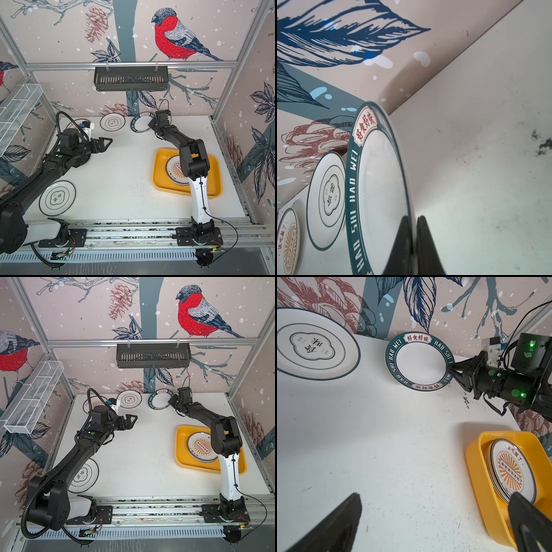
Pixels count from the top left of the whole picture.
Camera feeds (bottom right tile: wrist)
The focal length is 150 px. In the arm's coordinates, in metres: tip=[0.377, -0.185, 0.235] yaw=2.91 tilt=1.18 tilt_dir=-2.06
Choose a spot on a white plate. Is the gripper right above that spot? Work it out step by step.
White plate: pixel (420, 362)
Spot straight below the gripper: (358, 522)
Gap right in the image ≈ 0.056 m
Gap up in the image ≈ 0.338 m
Image right, in the arm's axes = (cos(yaw), sin(yaw)) = (cos(2.91), sin(2.91)) = (-0.973, 0.230)
Image up, in the arm's axes = (-sin(yaw), cos(yaw)) = (-0.230, -0.973)
Move = gap right × image right + gap up × image up = 0.056 × (-0.973, 0.230) + 0.338 × (-0.230, -0.973) = (-0.132, -0.316) m
Target = tip + move = (0.377, -0.185) + (-0.132, -0.316) = (0.245, -0.501) m
Distance to move = √((-0.132)² + (-0.316)²) = 0.342 m
Lined up (within 0.02 m)? 0.342 ≥ 0.02, so no
